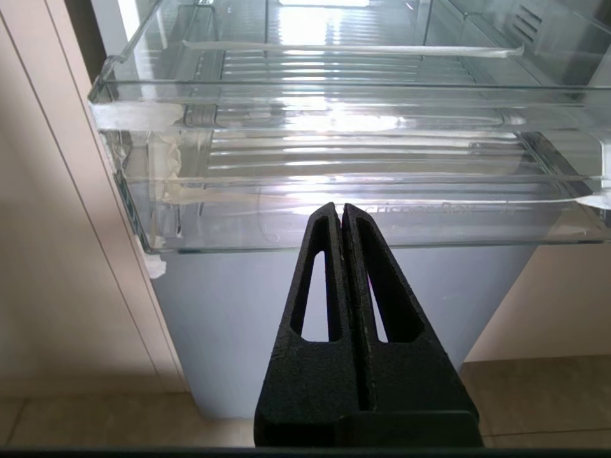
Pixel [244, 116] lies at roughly 0.26 m from the camera.
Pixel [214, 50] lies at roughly 0.53 m from the camera.
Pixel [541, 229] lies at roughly 0.38 m from the camera.
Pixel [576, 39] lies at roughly 0.46 m from the camera.
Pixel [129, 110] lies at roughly 0.25 m from the camera.
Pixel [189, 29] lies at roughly 0.48 m from the camera.
